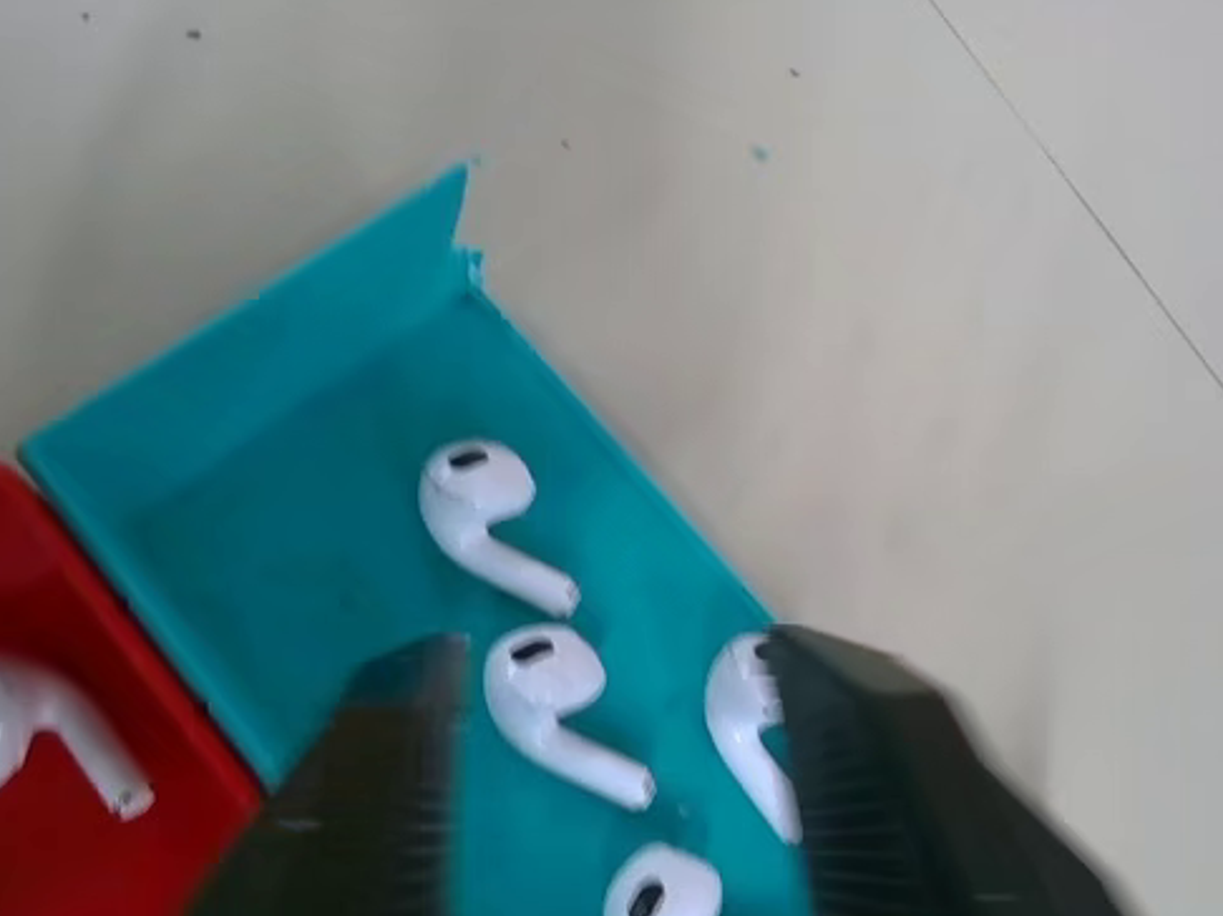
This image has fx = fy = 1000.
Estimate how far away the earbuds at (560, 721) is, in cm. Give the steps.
True size ≈ 2.8 cm
Edges: (521, 631), (592, 792)
Size in the image = sqrt((592 - 521)^2 + (792 - 631)^2) = 176 px
Distance = focal length * true size / size in the image = 1000 * 2.8 / 176 = 15.9 cm
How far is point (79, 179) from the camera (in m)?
0.171
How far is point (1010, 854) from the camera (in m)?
0.065
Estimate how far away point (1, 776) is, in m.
0.141
